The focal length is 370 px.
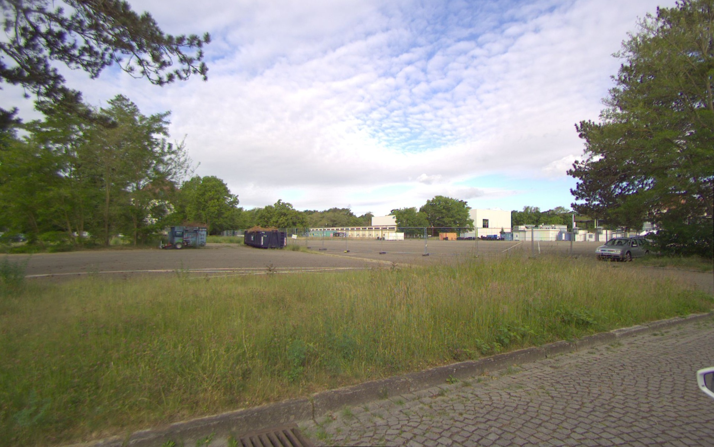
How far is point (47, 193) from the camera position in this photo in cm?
2152

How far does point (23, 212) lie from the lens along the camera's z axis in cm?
2537

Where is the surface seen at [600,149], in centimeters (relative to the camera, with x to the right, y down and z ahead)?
(1498, -460, 2275)

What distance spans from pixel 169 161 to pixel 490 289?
29.3 m

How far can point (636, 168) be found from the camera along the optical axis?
79.9ft

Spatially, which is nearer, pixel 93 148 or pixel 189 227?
pixel 93 148

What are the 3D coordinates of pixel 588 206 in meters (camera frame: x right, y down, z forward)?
(17.30, -1.41, 27.64)

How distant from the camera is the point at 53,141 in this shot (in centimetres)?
2405

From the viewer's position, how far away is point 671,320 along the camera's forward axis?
708 cm

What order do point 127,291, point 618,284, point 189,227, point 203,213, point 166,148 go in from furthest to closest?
1. point 203,213
2. point 189,227
3. point 166,148
4. point 618,284
5. point 127,291

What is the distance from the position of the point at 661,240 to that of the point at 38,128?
38.7 metres

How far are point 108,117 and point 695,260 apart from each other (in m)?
25.6

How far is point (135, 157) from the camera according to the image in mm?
29198

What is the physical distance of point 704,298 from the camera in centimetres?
888

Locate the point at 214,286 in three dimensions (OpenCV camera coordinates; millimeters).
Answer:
(-2905, 1151, 7340)

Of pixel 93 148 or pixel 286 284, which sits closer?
pixel 286 284

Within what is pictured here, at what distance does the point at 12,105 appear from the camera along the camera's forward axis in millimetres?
11613

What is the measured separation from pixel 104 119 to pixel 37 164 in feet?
57.4

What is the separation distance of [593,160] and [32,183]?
35.6 m

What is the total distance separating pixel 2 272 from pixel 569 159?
31.5 m

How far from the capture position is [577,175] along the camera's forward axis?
29181mm

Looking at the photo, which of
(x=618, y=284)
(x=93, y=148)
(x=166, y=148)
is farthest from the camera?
(x=166, y=148)

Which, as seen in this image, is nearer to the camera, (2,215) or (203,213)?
(2,215)
